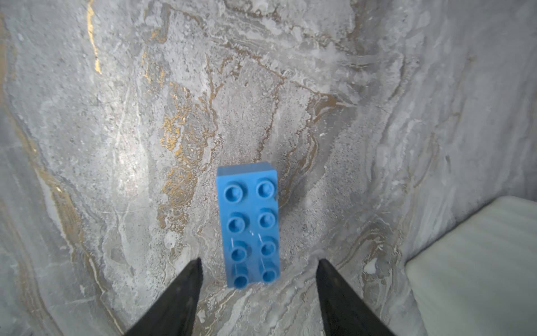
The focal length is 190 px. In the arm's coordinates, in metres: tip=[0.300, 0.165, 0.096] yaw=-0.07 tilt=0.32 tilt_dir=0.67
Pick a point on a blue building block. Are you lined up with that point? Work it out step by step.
Blue building block: pixel (249, 224)
Where the gripper would land: (257, 257)
Gap right in the image ~ -0.004 m
Gap up in the image ~ 0.019 m
Image right, in the arm's axes = (cos(yaw), sin(yaw)) = (cos(-0.07), sin(-0.07)) = (0.998, -0.070)
Image up, in the arm's axes = (-sin(yaw), cos(yaw)) = (0.070, 0.998)
Move = gap right * image right + gap up * image up = -0.004 * (0.998, -0.070) + 0.019 * (0.070, 0.998) = (-0.003, 0.019) m
New position = tip + move = (0.300, 0.165) + (-0.003, 0.019) = (0.297, 0.184) m
Distance to move = sqrt((-0.003)**2 + 0.019**2) = 0.019 m
Lined up (within 0.02 m)? 0.019 < 0.02, so yes
